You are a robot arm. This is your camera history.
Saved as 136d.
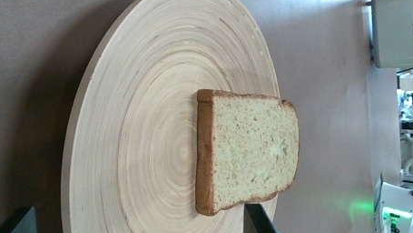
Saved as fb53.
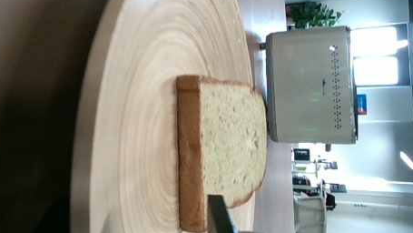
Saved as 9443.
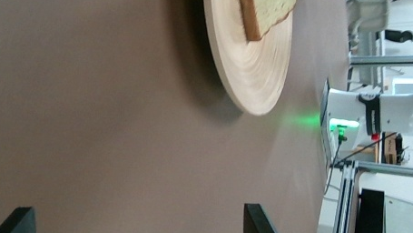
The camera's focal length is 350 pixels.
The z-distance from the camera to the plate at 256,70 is fifty centimetres.
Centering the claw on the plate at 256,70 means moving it fourteen centimetres to the right and four centimetres up.
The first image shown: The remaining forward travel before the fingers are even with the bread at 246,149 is nineteen centimetres.
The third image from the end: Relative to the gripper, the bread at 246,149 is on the right.
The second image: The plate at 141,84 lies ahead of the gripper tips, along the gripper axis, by four centimetres.
